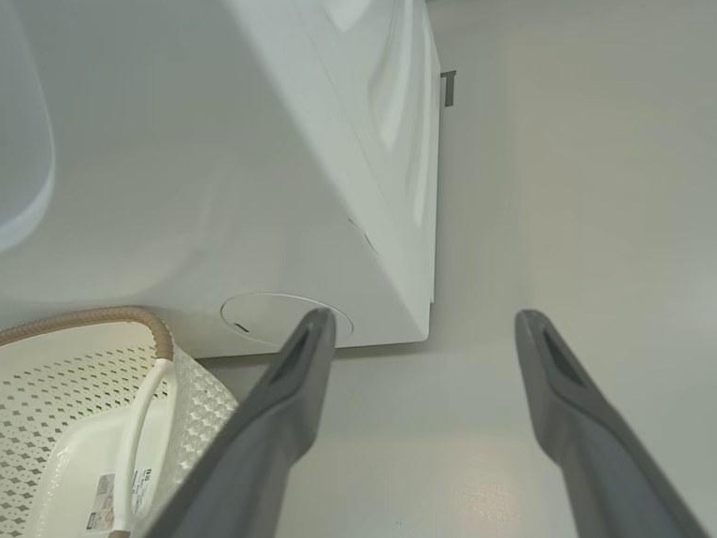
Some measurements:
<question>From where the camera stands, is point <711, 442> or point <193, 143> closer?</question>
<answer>point <193, 143></answer>
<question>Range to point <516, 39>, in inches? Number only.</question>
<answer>28.0</answer>
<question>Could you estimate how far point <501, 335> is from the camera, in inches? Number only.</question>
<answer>16.2</answer>
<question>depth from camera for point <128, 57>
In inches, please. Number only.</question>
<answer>8.4</answer>
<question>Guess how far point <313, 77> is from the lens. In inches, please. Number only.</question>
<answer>9.7</answer>
